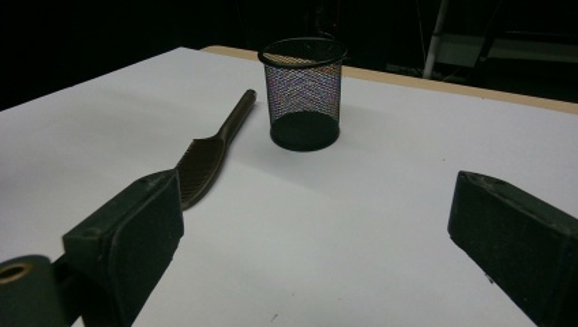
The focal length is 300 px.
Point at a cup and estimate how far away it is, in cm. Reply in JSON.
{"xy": [311, 108], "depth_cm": 29.7}
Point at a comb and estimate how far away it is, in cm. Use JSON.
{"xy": [199, 165], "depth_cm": 30.7}
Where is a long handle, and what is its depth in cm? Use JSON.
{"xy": [237, 116], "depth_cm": 37.1}
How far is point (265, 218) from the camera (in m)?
0.26
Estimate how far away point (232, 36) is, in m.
1.57
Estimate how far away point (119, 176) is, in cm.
31.1
